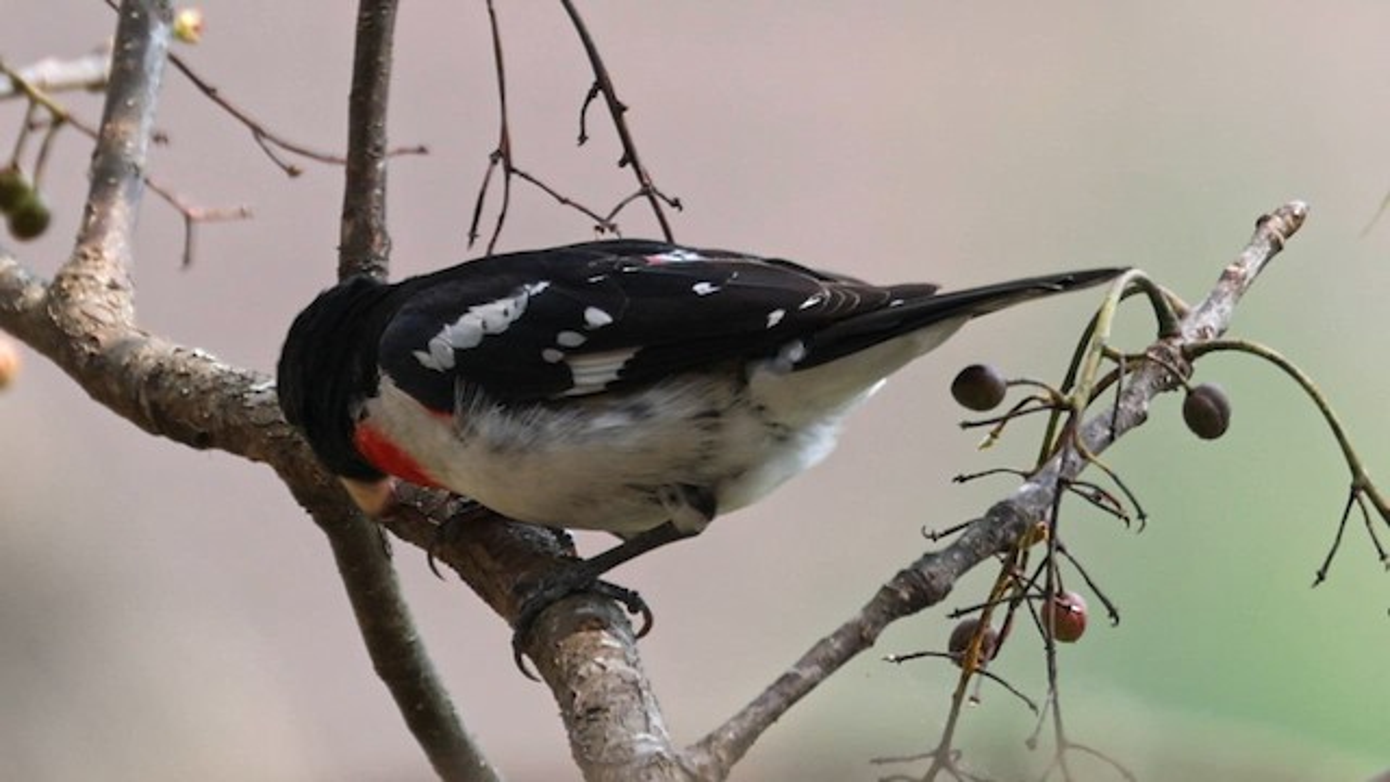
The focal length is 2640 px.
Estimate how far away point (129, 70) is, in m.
0.590
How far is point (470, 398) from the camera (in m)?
0.527
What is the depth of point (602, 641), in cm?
47.1
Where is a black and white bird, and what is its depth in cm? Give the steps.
Location: (604, 376)
Edges: (285, 409), (1113, 272)
Size in the image = √((1113 − 285)² + (409 − 272)²) = 839 px
True size ≈ 16.5 cm
Distance = focal length × true size ÷ size in the image = 2640 × 16.5 ÷ 839 = 51.9 cm
